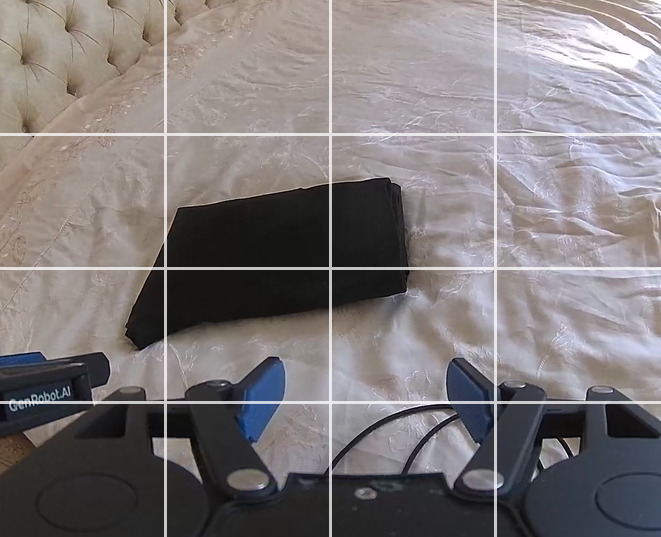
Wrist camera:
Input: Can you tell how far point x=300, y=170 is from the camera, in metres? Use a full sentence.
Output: From the lens, point x=300, y=170 is about 0.564 m away.
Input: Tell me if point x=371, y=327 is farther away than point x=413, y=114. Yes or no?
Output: No.
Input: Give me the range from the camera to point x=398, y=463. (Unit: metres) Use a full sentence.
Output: Point x=398, y=463 sits 0.289 m from the camera.
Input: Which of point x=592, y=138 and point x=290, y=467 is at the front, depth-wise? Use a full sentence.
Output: In this photo, of point x=592, y=138 and point x=290, y=467, the one closer to the camera is point x=290, y=467.
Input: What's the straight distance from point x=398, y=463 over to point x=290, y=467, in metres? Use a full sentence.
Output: The distance of point x=398, y=463 from point x=290, y=467 is about 0.088 m.
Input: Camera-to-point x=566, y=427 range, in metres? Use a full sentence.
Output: Relative to the camera, point x=566, y=427 sits at a depth of 0.074 m.
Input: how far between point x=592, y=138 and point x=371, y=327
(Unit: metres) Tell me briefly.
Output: Straight-line distance, point x=592, y=138 to point x=371, y=327: 0.442 m.
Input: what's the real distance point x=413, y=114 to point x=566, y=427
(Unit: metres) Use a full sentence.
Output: distance from point x=413, y=114 to point x=566, y=427 is roughly 0.603 m
